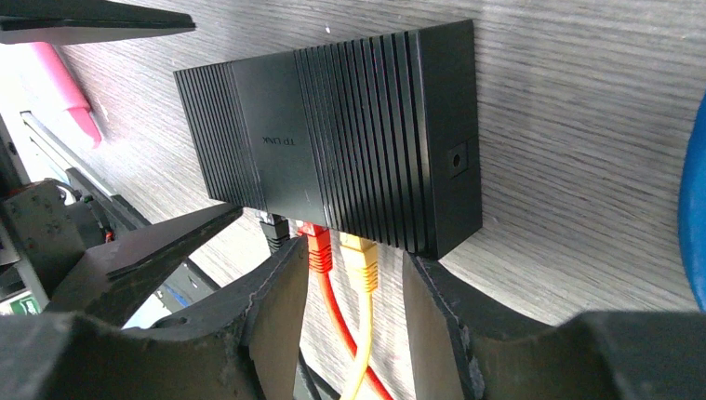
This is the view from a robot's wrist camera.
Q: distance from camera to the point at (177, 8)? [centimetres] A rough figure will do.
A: 22
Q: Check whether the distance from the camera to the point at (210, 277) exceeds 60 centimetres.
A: no
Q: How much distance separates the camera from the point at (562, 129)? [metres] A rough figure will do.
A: 0.11
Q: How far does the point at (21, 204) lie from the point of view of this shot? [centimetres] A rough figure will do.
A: 16
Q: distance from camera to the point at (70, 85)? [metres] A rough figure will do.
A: 0.38
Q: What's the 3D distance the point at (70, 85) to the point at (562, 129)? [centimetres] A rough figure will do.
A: 43
